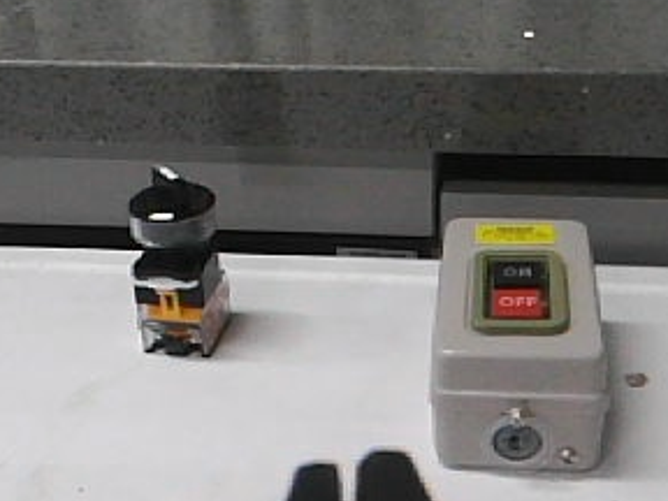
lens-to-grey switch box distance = 38.1 cm.
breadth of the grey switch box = 5.7 cm.
